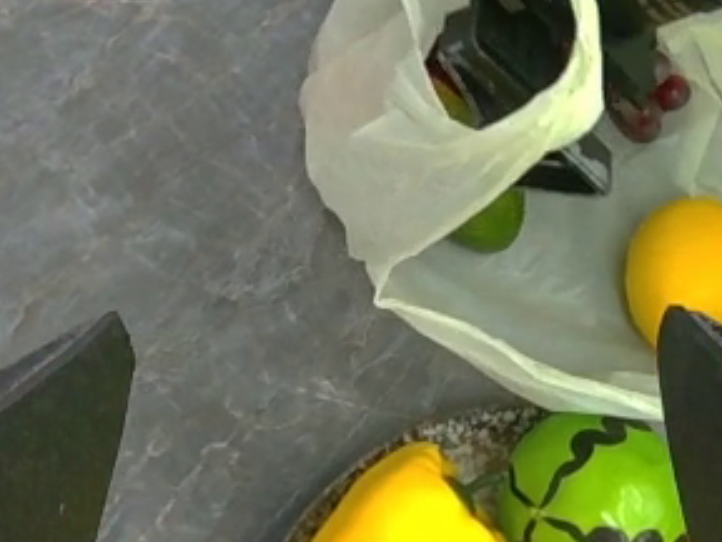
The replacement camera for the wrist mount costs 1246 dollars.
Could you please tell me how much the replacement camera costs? The replacement camera costs 1246 dollars.
I'd like to know the distance between the point at (x=294, y=530) and the point at (x=76, y=372). [mm] Roughly 327 mm in a straight line.
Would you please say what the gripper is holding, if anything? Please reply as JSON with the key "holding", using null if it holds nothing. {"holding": null}
Depth estimate for the round yellow fruit at (x=693, y=267), please. [mm] About 475 mm from the camera.
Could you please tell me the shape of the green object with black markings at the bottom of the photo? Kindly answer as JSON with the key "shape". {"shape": "round"}
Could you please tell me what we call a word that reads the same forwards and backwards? A word that reads the same forwards and backwards is called a palindrome.
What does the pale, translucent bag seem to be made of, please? The bag seems to be made of thin plastic.
